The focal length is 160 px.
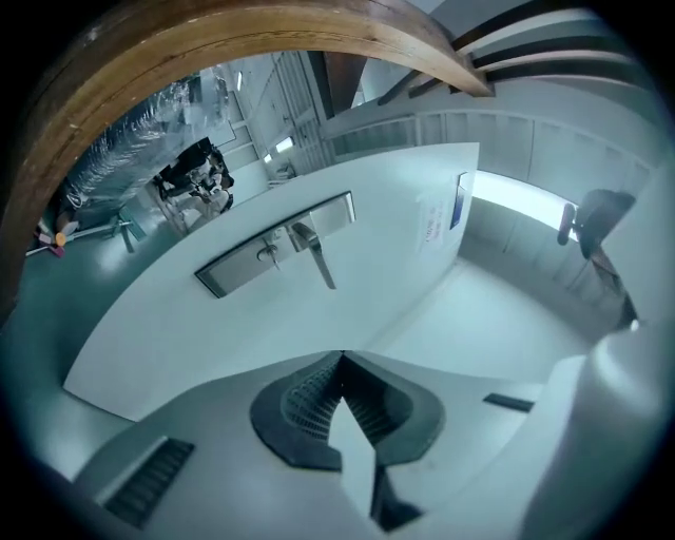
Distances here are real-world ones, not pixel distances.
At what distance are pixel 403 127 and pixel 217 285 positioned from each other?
1.935 meters

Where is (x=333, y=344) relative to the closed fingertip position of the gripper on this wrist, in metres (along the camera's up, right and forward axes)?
(-0.249, -0.030, 0.505)

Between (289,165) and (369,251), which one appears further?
(289,165)

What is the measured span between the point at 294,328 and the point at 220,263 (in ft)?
0.903

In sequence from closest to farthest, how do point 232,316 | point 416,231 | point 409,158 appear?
point 232,316 < point 409,158 < point 416,231

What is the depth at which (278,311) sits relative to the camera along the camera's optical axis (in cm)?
37.1

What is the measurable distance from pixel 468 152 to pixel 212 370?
1268 mm

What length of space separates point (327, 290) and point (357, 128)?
82.67 inches

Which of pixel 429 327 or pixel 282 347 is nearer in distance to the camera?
pixel 282 347

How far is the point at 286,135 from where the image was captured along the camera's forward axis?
284.1 cm

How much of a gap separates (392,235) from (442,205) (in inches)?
12.81

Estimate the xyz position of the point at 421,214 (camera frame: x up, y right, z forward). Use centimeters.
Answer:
(19.8, 29.1, 51.2)

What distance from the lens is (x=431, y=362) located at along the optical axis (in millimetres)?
735

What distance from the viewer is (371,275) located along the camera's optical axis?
0.517m

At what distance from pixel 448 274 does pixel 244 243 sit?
51.95 inches

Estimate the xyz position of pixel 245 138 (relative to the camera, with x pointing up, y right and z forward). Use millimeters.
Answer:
(3321, -2367, 2980)

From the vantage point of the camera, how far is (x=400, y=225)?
472 millimetres

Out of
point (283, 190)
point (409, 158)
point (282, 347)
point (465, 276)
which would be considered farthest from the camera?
point (465, 276)

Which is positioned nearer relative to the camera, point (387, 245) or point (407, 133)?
point (387, 245)

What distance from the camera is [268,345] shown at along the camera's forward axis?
40.6cm

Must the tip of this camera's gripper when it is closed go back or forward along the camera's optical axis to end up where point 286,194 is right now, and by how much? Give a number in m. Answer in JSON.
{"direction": "forward", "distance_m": 0.141}

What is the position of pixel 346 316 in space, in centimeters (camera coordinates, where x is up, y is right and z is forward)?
(-16.7, 2.6, 55.7)

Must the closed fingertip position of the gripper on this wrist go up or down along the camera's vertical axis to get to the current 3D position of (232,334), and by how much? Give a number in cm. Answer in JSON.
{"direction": "down", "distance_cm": 10.0}

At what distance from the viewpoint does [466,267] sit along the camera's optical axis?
110.0cm

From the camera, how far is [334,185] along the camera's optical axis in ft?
0.952

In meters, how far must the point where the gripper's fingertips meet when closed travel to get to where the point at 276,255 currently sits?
0.238

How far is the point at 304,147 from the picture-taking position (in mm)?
2695
